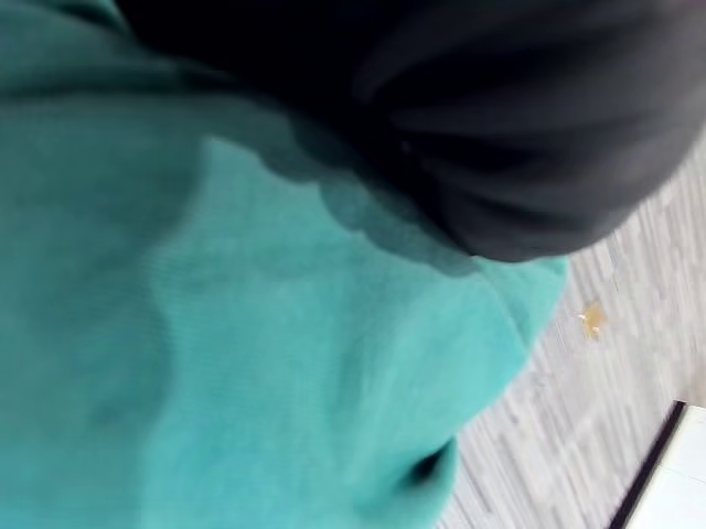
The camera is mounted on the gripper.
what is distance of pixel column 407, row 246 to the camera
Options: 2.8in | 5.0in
2.8in

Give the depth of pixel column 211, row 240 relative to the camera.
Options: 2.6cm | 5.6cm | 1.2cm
5.6cm

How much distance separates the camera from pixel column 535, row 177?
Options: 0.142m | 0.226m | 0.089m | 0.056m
0.056m

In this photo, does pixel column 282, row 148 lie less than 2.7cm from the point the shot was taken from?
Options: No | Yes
No

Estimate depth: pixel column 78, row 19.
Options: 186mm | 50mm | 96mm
50mm

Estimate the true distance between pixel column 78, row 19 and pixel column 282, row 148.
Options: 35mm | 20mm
35mm

